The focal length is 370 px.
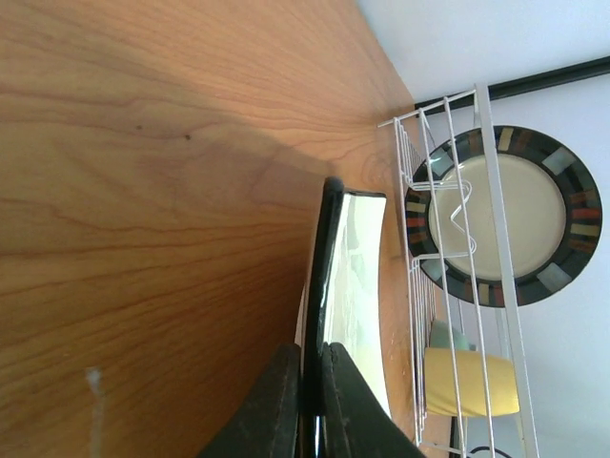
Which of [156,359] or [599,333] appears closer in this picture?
[156,359]

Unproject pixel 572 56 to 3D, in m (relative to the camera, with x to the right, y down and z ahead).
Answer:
(0.533, -0.341, 0.726)

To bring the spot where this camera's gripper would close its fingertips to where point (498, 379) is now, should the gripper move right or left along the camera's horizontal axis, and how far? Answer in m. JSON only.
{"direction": "right", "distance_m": 0.220}

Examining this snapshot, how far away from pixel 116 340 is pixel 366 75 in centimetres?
40.1

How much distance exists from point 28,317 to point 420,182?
44.0cm

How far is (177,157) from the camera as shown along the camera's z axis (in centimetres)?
12.6

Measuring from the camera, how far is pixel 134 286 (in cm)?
10.4

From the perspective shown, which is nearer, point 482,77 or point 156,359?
point 156,359

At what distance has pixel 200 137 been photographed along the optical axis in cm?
13.8

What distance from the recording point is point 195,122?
137mm

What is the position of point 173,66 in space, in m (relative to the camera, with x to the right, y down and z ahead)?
(-0.045, -0.057, 0.130)

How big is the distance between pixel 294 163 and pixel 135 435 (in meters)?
0.152

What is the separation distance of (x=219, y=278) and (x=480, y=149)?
1.401 feet

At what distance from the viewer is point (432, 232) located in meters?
0.460

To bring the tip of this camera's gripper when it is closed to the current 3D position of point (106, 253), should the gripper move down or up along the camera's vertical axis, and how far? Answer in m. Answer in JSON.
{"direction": "up", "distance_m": 0.029}

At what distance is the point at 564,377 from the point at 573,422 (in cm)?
10.2

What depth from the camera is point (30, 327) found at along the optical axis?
0.258 ft

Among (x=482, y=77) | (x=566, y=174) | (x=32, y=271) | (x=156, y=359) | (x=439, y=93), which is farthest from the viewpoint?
(x=439, y=93)

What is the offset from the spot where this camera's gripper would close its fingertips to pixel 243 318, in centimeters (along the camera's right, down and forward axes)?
(-2.5, 0.0, 5.5)

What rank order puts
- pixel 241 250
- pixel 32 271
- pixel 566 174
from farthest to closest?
pixel 566 174
pixel 241 250
pixel 32 271

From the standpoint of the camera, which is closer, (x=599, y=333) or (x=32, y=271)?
(x=32, y=271)

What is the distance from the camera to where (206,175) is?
0.139 m

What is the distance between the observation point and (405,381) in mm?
407

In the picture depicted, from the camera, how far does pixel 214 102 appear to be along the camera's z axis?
15.0cm

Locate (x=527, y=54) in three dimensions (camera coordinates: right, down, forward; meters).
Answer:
(0.417, -0.323, 0.681)

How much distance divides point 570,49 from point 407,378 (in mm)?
682

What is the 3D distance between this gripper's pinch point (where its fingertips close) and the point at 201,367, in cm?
4.7
